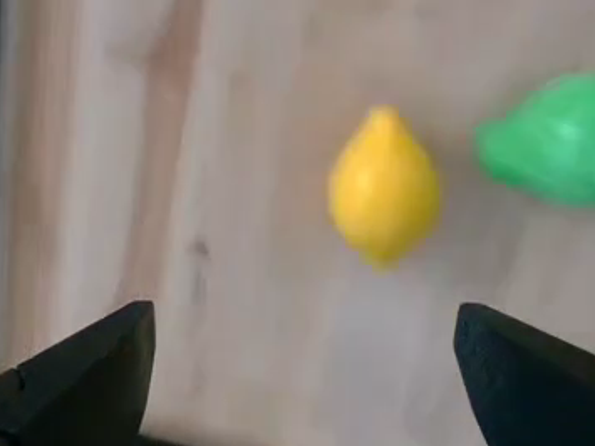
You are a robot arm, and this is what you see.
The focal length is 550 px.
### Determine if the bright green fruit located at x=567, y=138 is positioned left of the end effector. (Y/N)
N

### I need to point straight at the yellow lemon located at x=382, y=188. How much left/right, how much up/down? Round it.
right 3 cm and up 0 cm

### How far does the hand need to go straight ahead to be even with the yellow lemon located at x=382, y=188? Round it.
10 cm

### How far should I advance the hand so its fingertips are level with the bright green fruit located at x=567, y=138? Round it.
9 cm

